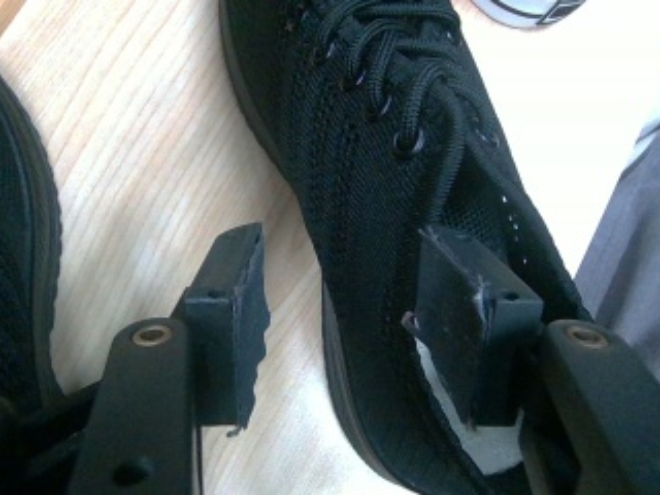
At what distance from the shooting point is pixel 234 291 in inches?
3.07

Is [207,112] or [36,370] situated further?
[207,112]

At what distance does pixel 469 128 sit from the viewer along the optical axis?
0.374 feet

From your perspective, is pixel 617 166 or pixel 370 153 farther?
pixel 617 166

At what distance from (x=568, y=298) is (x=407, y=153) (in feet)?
0.159

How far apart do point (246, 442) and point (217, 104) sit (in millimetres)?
156

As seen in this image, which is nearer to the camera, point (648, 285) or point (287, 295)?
point (287, 295)

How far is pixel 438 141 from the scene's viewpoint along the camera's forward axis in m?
0.109

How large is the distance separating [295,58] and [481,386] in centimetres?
11.7

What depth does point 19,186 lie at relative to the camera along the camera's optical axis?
166 mm

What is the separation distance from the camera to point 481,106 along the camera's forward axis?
114 millimetres

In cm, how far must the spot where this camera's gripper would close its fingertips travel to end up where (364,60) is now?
6.3

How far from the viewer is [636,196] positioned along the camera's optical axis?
0.288 m

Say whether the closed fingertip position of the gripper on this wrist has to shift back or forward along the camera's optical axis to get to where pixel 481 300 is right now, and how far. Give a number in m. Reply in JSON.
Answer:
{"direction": "back", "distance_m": 0.037}

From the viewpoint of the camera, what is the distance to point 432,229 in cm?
9.5

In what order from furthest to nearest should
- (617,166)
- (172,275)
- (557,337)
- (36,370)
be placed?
1. (617,166)
2. (172,275)
3. (36,370)
4. (557,337)

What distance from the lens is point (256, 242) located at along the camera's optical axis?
3.84 inches

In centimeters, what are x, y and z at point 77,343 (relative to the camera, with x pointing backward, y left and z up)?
(-19.0, 11.1, -4.2)

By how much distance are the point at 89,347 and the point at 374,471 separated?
136 mm

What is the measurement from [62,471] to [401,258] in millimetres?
73

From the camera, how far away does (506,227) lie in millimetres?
101

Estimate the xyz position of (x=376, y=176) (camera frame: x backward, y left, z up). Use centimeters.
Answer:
(-12.3, -1.2, 1.9)

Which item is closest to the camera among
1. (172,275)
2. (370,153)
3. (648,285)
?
(370,153)

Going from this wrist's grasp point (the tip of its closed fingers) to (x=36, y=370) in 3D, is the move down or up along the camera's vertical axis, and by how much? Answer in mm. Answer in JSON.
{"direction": "down", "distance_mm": 35}

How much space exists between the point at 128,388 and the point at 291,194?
0.517 feet

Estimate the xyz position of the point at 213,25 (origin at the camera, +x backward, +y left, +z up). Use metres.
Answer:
(-0.215, 0.057, 0.108)

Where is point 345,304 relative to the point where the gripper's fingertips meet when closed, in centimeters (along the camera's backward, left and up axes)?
(-2.0, -0.2, -0.9)
